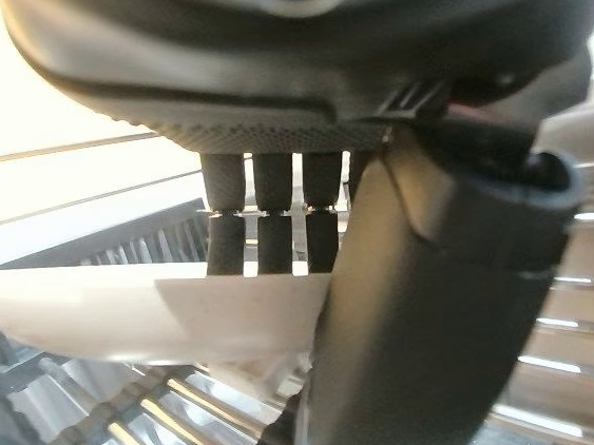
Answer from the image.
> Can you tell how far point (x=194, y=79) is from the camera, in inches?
Approx. 2.1 inches.
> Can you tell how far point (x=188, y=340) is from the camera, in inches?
Approx. 3.9 inches.
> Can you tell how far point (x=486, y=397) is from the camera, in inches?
Approx. 2.4 inches.
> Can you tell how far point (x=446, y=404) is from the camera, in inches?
Approx. 2.4 inches.
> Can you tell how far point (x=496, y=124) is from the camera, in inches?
Approx. 2.1 inches.
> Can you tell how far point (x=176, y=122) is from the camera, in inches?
Approx. 2.7 inches.
